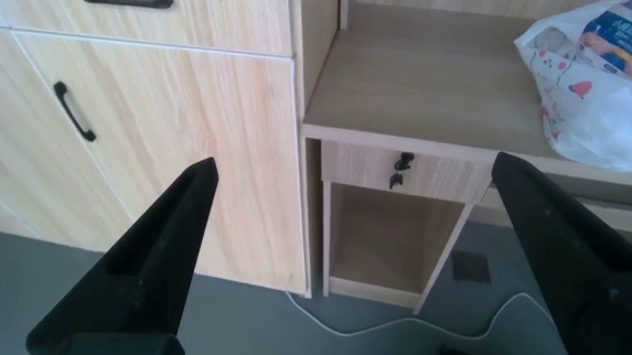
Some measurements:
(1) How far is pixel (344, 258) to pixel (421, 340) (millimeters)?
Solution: 298 mm.
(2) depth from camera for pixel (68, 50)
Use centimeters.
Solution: 53.8 cm.
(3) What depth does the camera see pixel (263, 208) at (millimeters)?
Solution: 730 mm.
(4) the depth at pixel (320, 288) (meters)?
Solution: 1.055 m.
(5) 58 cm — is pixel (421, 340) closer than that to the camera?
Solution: Nope.
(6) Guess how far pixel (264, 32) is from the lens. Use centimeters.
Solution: 46.2 cm.
